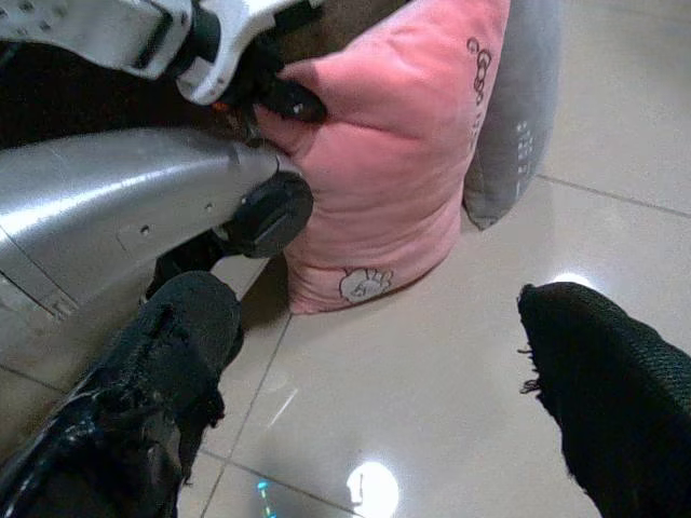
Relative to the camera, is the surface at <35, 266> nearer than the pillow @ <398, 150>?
Yes
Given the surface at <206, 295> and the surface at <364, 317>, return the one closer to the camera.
surface at <206, 295>
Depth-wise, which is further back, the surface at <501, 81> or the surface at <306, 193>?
surface at <501, 81>
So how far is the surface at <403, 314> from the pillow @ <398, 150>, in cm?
26.5
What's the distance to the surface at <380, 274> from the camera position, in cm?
60.5
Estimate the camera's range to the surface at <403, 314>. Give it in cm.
62.0
